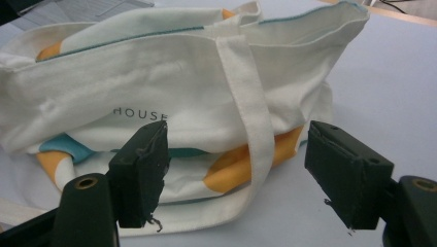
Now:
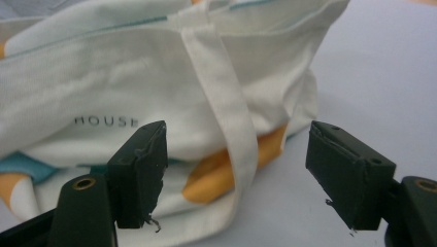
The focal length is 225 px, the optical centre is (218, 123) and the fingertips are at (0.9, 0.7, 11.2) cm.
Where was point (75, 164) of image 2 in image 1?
[110, 149]
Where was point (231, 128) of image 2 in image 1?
[252, 124]
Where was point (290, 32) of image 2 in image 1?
[310, 46]
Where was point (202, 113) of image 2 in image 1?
[227, 112]
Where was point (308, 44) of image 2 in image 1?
[326, 59]
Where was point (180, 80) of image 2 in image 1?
[210, 82]
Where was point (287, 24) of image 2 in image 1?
[308, 39]
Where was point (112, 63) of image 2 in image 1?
[153, 63]
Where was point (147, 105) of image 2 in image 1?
[178, 102]
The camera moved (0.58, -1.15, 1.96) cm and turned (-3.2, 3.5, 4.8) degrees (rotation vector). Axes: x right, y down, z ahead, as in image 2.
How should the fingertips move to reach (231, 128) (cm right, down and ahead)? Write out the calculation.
In image 1: (252, 124)
Lens distortion: small
Corrected for the turn = (252, 124) rotated by (3.2, -3.5, -4.8) degrees = (238, 109)
Disparity in y = 109 - 128 = -19 px
Pixels from centre = 109 - 123 = -14 px
Depth = (focal length * move down - pixels from centre * move ahead) / disparity = (225 * (-1.15) - (-14) * 1.96) / (-19) = (-258.75 - (-27.44)) / (-19) = -231.31 / (-19) = 12.2 cm
Right of the camera = (x - centre x) * depth / focal length = (231 - 218) * 12.2 / 225 = 0.7 cm
Down from the camera = (y - centre y) * depth / focal length = (128 - 123) * 12.2 / 225 = 0.3 cm
From the fingertips = (right, down, depth) - fingertips = (0.7, 0.3, 12.2) - (0.9, 0.7, 11.2) = (-0.2, -0.4, 1.0) cm
If I closed now, would that point be between the fingertips? maybe
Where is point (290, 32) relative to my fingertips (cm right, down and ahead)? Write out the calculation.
In image 1: (310, 46)
Lens distortion: small
Corrected for the turn = (310, 46) rotated by (3.2, -3.5, -4.8) degrees = (289, 27)
Disparity in y = 27 - 32 = -5 px, too small to triangulate
Estimated depth ~ 15.2 cm
Right of the camera = (x - centre x) * depth / focal length = (290 - 218) * 15.2 / 225 = 4.9 cm
Down from the camera = (y - centre y) * depth / focal length = (32 - 123) * 15.2 / 225 = -6.1 cm
From the fingertips = (right, down, depth) - fingertips = (4.9, -6.1, 15.2) - (0.9, 0.7, 11.2) = (4.0, -6.8, 4.0) cm
If I closed now, would that point be between the fingertips? no
